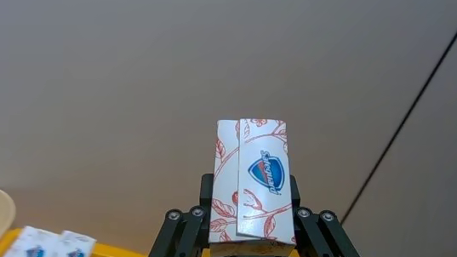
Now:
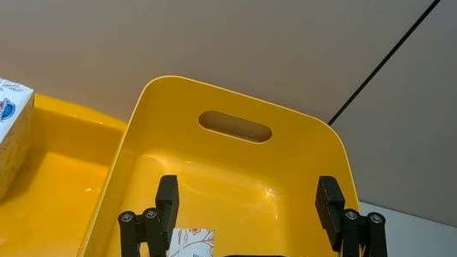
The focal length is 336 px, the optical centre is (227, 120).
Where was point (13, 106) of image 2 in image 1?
[83, 254]
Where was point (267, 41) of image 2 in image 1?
hidden
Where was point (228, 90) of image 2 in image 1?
hidden
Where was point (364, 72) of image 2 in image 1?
[343, 208]
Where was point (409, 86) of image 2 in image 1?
[379, 215]
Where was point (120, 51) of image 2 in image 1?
[157, 203]
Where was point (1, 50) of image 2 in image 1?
[63, 207]
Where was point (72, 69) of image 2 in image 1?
[117, 218]
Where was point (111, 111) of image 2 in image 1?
[143, 251]
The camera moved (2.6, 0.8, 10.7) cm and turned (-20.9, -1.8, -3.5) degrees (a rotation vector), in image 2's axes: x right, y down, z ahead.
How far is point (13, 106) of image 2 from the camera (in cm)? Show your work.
In image 1: (83, 254)
Lens distortion: small
Without the rotation = (83, 254) rotated by (20.9, 1.8, 3.5) degrees = (101, 116)
Parallax in x = 101 − 13 = 88 px
Pixels from centre = 101 − 227 = -126 px
Depth = (focal length × move right − pixels from centre × move ahead) / parallax = (336 × 2.6 − (-126) × 10.7) / 88 = (873.6 − (-1348.2)) / 88 = 2221.8 / 88 = 25.2 cm
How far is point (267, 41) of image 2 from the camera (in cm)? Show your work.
In image 1: hidden, so can't triangulate
Estimated depth ≈ 28.4 cm
